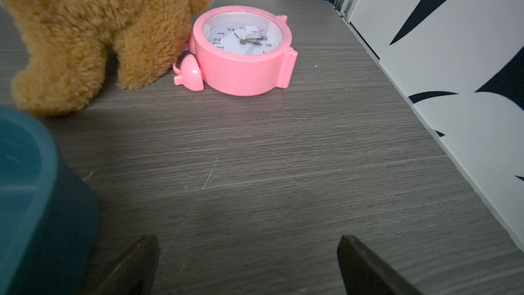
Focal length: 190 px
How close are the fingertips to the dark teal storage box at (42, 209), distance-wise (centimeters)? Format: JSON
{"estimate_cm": 8.8}

